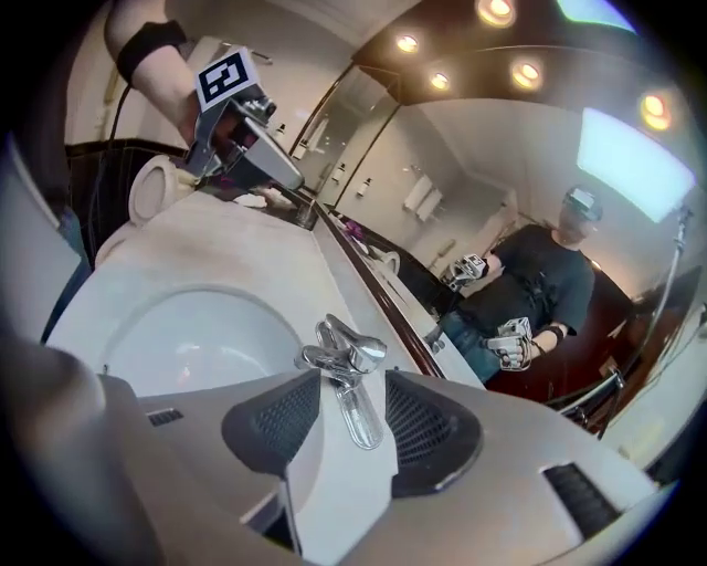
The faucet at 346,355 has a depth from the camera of 258mm.
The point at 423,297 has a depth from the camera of 1845mm.
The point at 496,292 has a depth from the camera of 642mm.
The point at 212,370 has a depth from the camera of 183mm.
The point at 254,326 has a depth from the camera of 285mm.
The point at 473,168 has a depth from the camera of 1418mm.
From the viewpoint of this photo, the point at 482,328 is 663mm away.
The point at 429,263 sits 1804mm from the camera.
